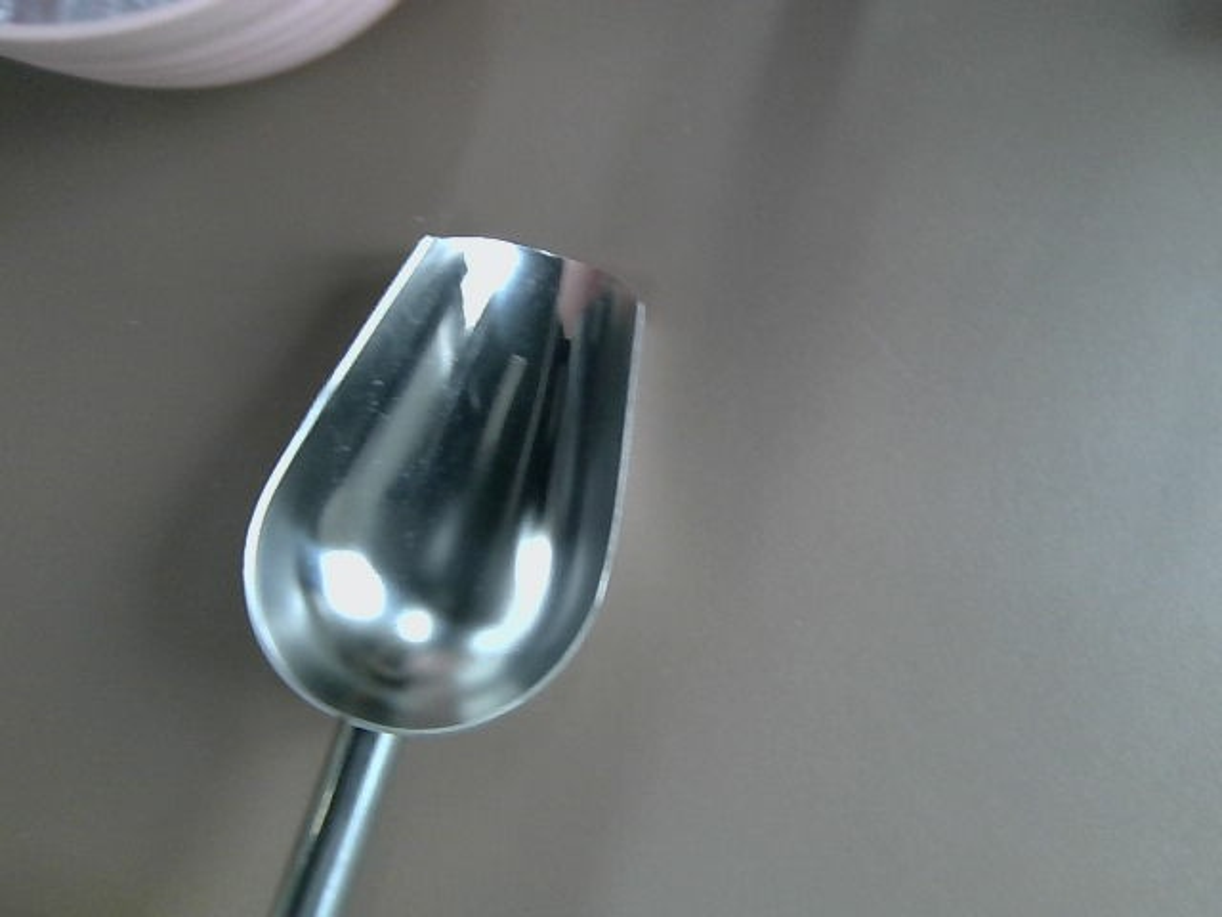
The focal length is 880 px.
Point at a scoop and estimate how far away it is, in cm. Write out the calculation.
Pixel: (430, 539)
Edge pixels: (263, 492), (563, 664)
Size in the image = sqrt((563 - 263)^2 + (664 - 492)^2) = 346 px
Physical size ≈ 9.6 cm
Distance from the camera = focal length * physical size / size in the image = 880 * 9.6 / 346 = 24.4 cm
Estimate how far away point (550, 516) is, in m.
0.256
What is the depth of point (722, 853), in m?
0.271
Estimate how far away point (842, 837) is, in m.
0.268
